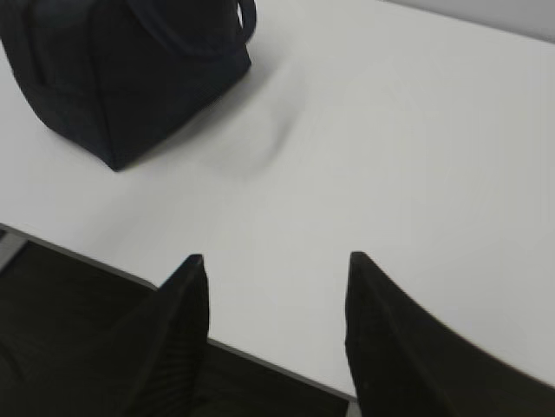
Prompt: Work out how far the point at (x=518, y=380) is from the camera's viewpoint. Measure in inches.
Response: about 2.6 inches

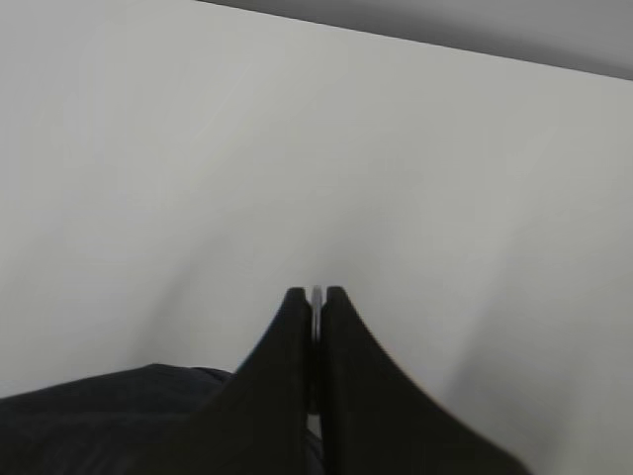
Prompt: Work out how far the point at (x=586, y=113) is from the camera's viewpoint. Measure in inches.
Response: about 11.4 inches

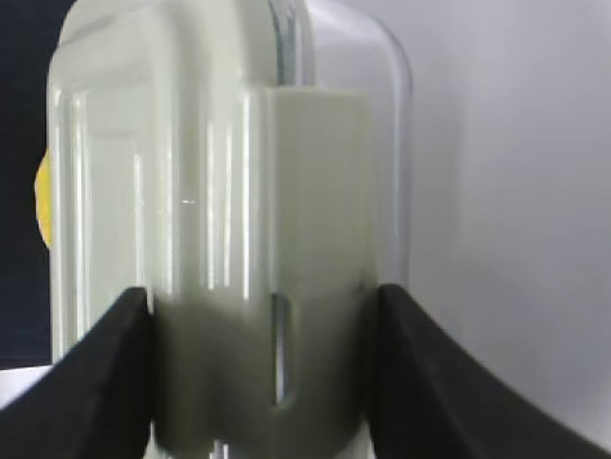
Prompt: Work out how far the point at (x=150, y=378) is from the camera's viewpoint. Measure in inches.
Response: about 4.2 inches

